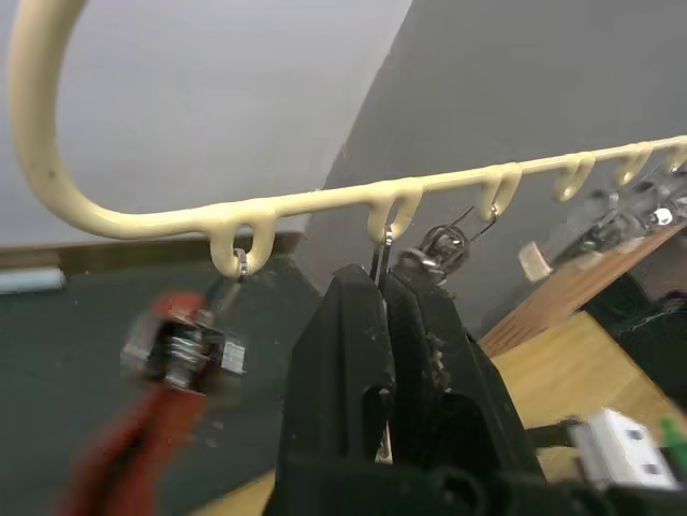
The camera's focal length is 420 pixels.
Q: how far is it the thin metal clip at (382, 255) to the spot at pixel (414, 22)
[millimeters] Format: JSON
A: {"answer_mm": 909}
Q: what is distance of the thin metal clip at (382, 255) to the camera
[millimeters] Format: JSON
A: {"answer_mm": 112}
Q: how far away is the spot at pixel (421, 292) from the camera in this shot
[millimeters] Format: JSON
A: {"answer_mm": 81}
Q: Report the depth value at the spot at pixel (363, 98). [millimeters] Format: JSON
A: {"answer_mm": 996}
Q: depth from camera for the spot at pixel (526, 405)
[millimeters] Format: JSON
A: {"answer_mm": 387}
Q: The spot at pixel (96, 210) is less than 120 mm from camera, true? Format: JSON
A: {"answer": true}
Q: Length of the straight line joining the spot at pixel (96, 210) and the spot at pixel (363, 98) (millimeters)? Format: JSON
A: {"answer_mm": 989}
